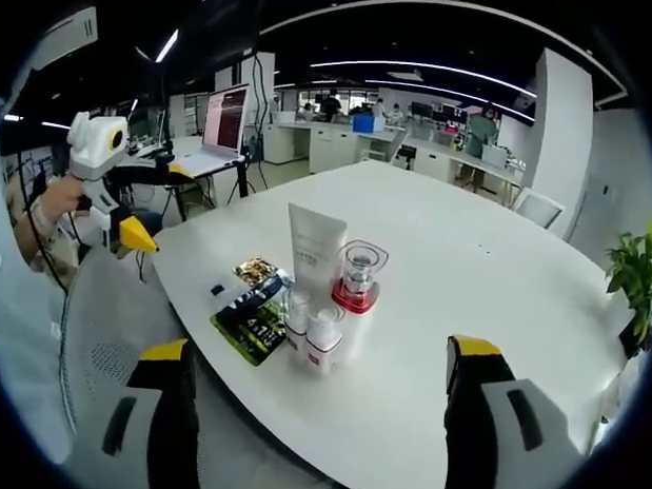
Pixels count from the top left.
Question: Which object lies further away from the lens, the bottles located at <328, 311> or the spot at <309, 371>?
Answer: spot at <309, 371>

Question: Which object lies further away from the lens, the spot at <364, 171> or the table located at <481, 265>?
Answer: spot at <364, 171>

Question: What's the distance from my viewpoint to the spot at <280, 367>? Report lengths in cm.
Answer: 24.4

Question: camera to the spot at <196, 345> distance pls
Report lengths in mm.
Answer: 252

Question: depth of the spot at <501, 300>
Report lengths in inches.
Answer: 13.2

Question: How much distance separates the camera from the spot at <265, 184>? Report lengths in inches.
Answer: 107.6

